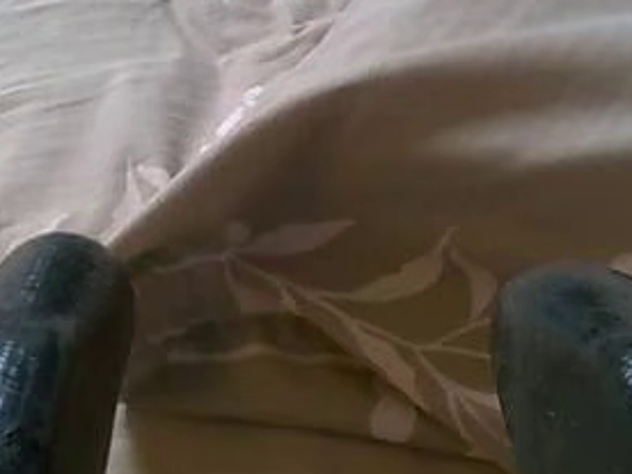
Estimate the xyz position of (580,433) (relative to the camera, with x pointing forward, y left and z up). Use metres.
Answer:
(0.082, -0.023, -0.017)

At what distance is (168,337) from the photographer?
33.1cm

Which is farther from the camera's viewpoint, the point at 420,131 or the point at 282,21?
the point at 282,21

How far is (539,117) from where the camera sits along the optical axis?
0.273 m

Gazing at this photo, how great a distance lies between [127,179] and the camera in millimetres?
408

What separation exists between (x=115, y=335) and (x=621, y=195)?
20.6 centimetres

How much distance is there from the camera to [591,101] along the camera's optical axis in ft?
0.889

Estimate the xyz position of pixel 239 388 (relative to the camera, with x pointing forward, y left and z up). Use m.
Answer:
(0.330, 0.028, -0.055)

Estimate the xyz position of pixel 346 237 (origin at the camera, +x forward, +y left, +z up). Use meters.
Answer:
(0.311, -0.009, 0.000)

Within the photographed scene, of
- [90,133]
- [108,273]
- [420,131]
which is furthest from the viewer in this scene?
[90,133]

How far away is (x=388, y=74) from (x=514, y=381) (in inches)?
7.60

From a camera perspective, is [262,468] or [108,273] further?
[262,468]

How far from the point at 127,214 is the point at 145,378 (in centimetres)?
8.8

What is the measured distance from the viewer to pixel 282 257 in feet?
1.060

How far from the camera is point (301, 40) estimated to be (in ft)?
1.555

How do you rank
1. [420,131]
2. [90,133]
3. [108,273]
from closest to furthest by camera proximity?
[108,273], [420,131], [90,133]

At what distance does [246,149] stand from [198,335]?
0.078 m

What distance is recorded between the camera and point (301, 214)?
0.313 m

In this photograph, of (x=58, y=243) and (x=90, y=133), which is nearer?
(x=58, y=243)

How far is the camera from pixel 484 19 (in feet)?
0.961

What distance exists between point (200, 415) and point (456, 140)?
0.135 metres

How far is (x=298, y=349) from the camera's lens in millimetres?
329

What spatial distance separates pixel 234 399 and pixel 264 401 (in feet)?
0.036
